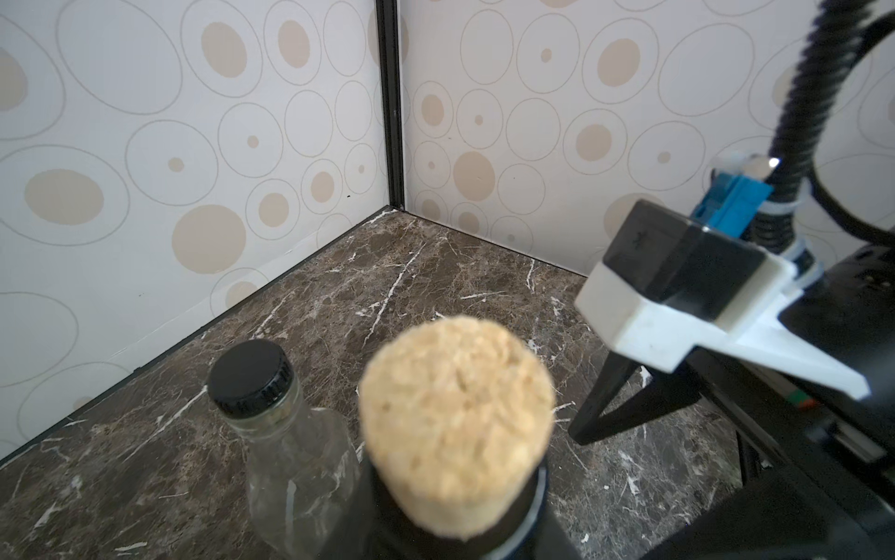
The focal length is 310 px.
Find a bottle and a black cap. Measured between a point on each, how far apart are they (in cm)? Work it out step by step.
Bottle: at (303, 469), depth: about 15.6 cm
Black cap: at (250, 378), depth: about 12.2 cm
Offset in the image plane: about 5.3 cm
Depth offset = 15.6 - 12.2 = 3.4 cm
Total distance = sqrt(offset in the image plane^2 + depth offset^2) = sqrt(5.3^2 + 3.4^2) = 6.3 cm
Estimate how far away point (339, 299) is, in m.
0.540
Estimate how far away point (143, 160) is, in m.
0.391
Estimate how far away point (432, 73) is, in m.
0.636
